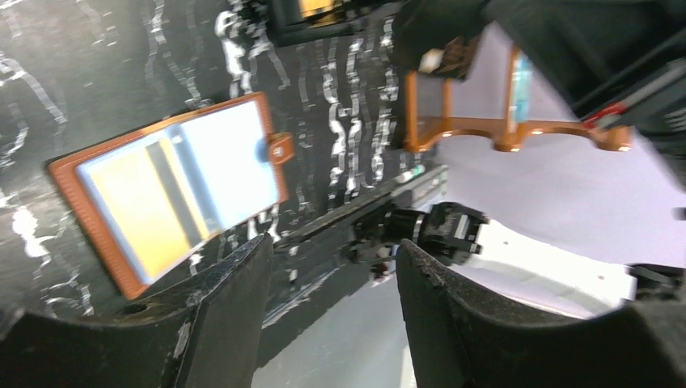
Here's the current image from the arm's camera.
> Teleop check — nudging the hand 0.03 m forward, would it still be short of the card holder at pixel [163, 186]? True or false?
true
> lateral offset of the card holder at pixel [163, 186] from the gripper fingers?
0.120 m to the left
